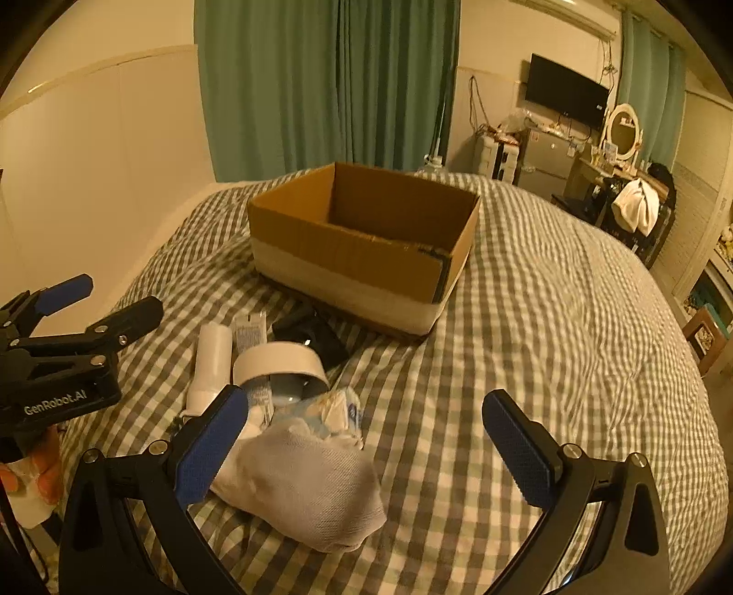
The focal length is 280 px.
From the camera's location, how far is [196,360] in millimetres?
214

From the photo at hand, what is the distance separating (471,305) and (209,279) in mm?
299

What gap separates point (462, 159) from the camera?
2044 mm

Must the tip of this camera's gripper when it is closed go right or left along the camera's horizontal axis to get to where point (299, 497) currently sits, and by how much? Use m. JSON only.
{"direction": "left", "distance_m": 0.034}

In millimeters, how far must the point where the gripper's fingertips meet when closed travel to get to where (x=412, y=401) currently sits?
87

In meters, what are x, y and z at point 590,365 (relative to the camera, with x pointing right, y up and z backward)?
(0.280, -0.071, -0.265)

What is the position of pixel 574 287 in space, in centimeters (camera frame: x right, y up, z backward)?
(36.0, 3.5, -38.9)

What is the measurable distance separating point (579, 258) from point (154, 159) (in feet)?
3.615

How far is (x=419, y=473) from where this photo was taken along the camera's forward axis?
0.153 meters

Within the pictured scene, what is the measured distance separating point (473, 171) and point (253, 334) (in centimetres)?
219.6

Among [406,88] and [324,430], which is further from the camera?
[406,88]

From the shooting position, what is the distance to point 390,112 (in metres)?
1.933

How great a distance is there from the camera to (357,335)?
306mm

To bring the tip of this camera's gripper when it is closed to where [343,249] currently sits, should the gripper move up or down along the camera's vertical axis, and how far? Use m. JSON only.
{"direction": "up", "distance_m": 0.088}

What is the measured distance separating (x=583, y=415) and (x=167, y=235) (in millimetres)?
935

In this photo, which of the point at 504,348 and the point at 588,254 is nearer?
the point at 504,348

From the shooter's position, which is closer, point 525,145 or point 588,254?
point 588,254

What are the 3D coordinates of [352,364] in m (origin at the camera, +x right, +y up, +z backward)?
(-0.012, -0.054, -0.270)

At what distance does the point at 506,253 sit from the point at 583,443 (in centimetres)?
26.8

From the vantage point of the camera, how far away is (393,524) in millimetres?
131

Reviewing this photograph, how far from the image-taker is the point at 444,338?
0.258 m

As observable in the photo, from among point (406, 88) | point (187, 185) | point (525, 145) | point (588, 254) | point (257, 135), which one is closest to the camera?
point (588, 254)

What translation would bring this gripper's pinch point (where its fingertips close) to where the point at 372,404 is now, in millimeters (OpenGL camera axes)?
(4, -37, -79)

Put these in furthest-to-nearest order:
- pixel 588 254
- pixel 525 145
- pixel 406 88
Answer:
pixel 406 88 > pixel 525 145 > pixel 588 254

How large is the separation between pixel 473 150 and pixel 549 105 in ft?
2.709

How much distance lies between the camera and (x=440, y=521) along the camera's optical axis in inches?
4.98

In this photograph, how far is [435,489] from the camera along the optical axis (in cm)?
14.3
